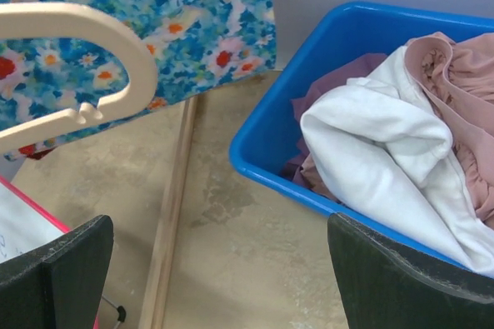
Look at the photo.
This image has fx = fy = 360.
The sideways direction that takes the gripper toward the blue floral cloth located at <200, 17> is left.
From the pink garment located at <492, 78>, the jaws are off to the left as seen in the photo.
Looking at the image, the blue floral cloth located at <200, 17> is positioned relative to the pink garment located at <492, 78> in this vertical direction: up.
